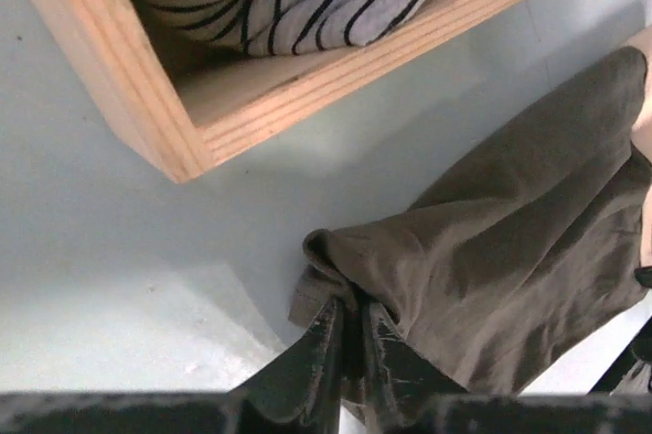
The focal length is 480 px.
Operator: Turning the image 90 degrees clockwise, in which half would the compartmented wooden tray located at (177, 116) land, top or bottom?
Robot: Top.
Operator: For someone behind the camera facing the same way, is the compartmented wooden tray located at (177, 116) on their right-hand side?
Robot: No.
